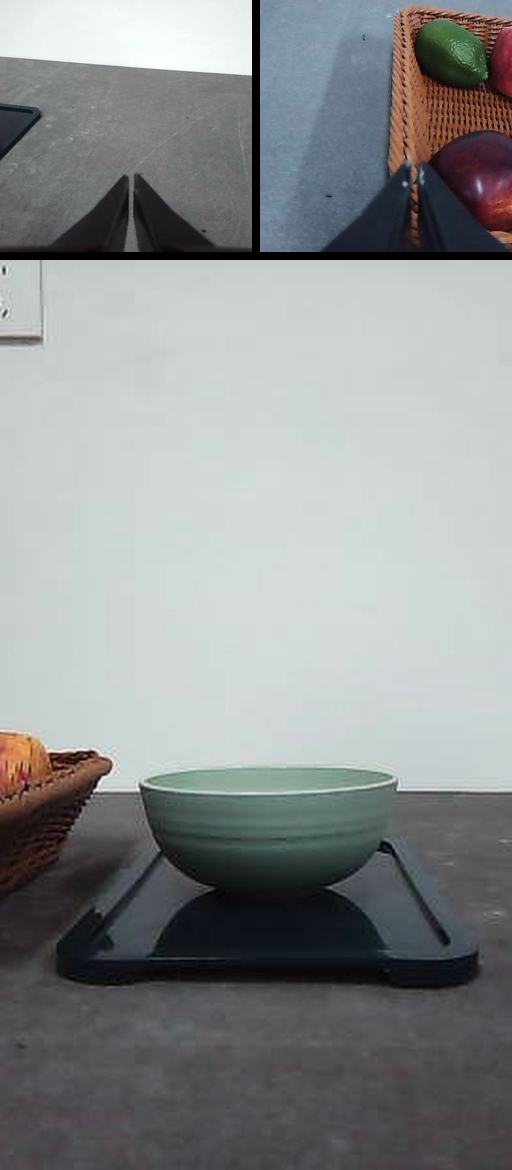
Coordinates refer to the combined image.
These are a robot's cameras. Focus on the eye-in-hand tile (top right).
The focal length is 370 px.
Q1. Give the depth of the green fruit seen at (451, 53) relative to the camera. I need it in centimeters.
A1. About 34.9 centimeters.

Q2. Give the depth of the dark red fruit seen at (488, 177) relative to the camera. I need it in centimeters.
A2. About 20.0 centimeters.

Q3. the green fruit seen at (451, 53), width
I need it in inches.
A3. Close to 2.2 inches.

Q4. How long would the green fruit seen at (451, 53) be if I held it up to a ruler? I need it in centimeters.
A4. I'd guess 8.2 centimeters.

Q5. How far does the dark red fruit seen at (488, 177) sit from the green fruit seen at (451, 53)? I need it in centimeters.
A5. Approximately 17.0 centimeters.

